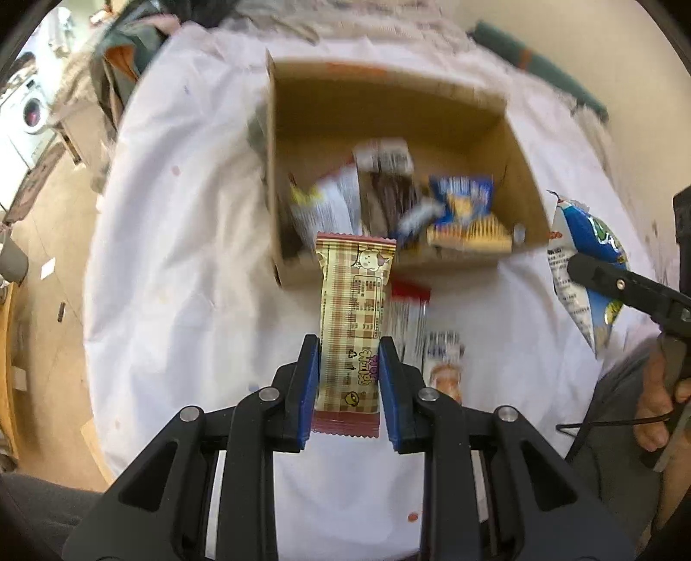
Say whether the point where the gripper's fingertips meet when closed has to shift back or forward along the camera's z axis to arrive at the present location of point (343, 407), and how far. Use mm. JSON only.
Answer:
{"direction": "back", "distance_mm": 21}

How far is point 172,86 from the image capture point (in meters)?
0.268

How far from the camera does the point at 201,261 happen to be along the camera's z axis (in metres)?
0.243

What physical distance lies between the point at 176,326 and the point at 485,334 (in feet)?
1.018

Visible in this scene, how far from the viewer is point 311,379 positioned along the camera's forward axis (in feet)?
0.303

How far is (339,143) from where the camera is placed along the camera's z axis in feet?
0.961

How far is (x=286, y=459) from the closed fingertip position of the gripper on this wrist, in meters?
0.136

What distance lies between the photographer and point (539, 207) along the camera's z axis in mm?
233

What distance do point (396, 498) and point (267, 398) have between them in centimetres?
19.3

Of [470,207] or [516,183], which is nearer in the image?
[470,207]

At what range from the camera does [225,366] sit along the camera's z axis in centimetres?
20.3

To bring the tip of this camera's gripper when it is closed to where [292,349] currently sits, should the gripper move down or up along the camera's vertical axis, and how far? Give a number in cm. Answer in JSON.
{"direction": "down", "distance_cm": 2.8}

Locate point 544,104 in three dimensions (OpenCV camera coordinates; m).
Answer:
(0.601, -0.526, 0.509)

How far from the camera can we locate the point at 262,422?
0.065 m

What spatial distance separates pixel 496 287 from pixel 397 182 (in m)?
0.170

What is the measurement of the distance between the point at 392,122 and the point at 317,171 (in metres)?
0.107

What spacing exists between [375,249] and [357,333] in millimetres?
40

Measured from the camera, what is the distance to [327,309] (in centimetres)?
11.6

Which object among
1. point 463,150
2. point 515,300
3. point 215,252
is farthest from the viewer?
point 463,150

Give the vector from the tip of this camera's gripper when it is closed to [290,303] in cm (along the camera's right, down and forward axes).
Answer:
(-5.2, -1.0, 10.7)

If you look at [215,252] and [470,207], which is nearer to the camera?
[470,207]

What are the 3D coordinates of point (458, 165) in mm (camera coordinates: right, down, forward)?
(159, -159, 332)

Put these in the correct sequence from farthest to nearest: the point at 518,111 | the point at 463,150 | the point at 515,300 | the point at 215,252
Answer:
the point at 518,111
the point at 463,150
the point at 515,300
the point at 215,252

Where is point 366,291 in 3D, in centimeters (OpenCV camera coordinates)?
(0.9, 0.6, 11.9)

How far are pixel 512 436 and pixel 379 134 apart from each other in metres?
0.325

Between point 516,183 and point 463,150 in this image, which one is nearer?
point 516,183

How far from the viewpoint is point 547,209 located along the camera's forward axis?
351 millimetres
